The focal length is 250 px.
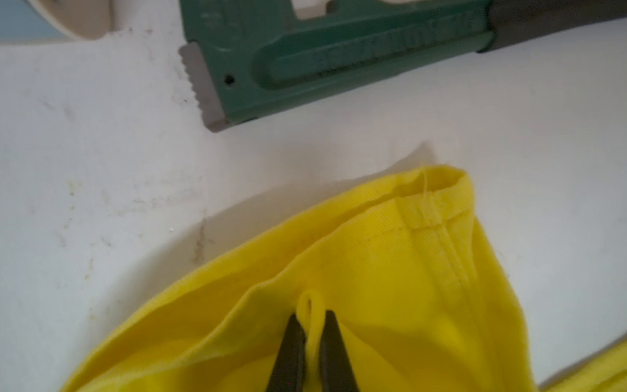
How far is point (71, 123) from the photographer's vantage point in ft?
0.324

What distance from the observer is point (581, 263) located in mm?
121

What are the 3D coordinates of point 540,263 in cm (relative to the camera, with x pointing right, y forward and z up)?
(10.6, 11.9, -2.9)

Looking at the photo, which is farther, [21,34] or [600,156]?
[600,156]

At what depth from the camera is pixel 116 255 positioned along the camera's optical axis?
0.339ft

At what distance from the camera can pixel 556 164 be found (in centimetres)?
11.7

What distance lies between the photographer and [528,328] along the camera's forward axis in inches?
4.75

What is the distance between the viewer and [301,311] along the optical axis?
0.096 m

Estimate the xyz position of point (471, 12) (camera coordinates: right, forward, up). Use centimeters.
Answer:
(6.3, 9.8, 6.9)

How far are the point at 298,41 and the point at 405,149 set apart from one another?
2.41 inches

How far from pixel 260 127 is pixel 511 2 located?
11.1 centimetres

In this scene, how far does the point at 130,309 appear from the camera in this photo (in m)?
0.105

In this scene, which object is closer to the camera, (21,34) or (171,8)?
(21,34)

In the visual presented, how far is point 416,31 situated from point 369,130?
0.127 ft

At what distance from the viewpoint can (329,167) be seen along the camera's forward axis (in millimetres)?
109

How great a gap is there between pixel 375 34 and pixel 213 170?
82 mm

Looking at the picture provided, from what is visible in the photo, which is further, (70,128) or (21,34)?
(70,128)
